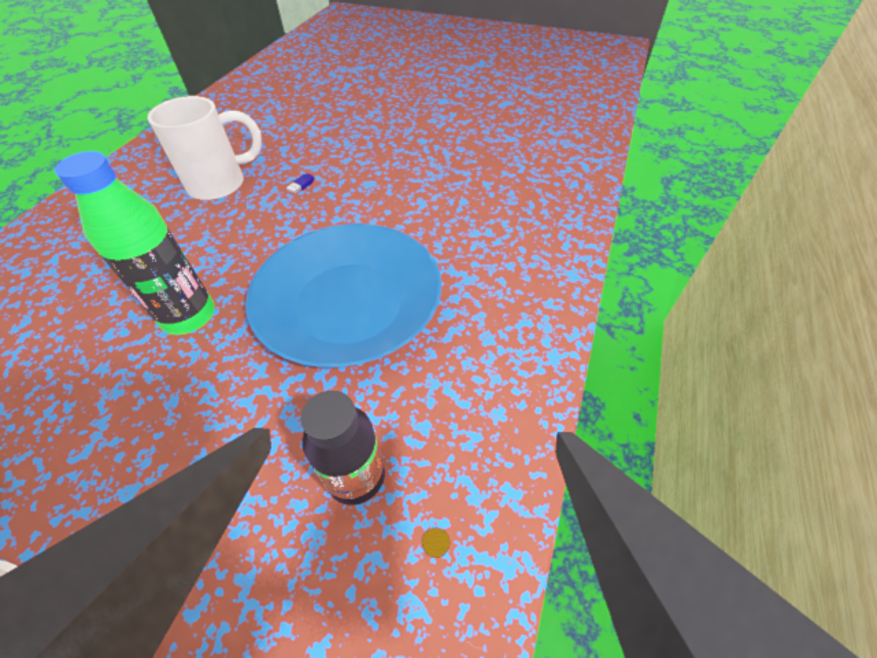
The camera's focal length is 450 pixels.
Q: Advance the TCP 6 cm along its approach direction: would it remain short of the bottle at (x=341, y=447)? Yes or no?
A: yes
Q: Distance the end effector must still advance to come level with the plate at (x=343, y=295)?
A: 30 cm
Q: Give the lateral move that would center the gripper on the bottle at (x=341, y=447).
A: 5 cm to the left
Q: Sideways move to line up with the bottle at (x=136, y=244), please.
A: 22 cm to the left
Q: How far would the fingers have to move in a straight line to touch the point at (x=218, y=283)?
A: 38 cm
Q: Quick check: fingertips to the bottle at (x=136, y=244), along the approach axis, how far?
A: 21 cm
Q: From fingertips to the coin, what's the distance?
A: 19 cm
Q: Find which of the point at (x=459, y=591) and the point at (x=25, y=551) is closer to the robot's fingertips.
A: the point at (x=459, y=591)
